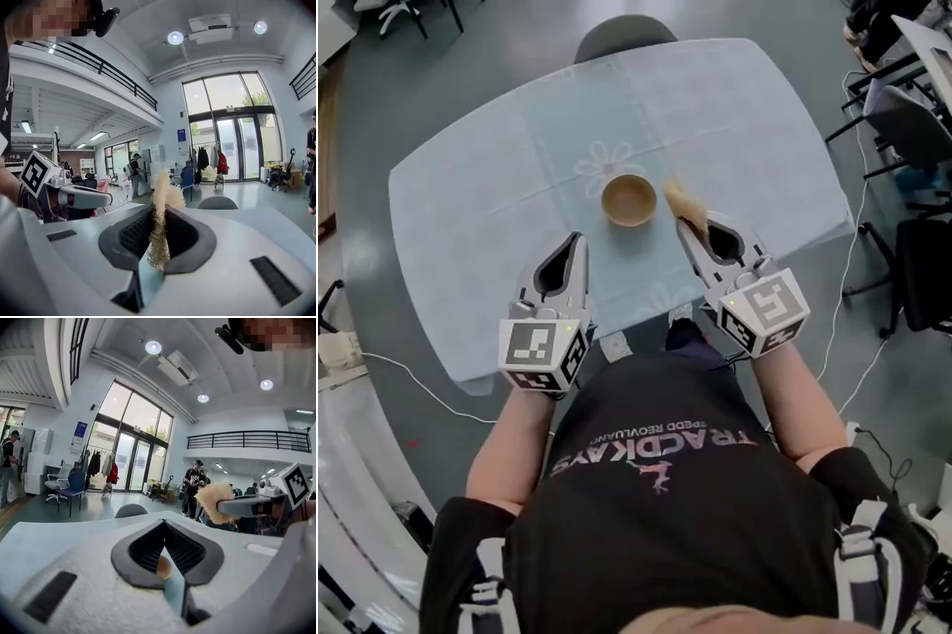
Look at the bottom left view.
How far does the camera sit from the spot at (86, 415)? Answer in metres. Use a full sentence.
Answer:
The picture puts the spot at (86, 415) at a depth of 2.20 meters.
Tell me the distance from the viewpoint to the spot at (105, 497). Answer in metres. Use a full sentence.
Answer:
From the viewpoint of this photo, the spot at (105, 497) is 2.83 meters away.
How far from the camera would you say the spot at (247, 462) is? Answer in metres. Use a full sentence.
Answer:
The spot at (247, 462) appears at a camera distance of 2.85 meters.
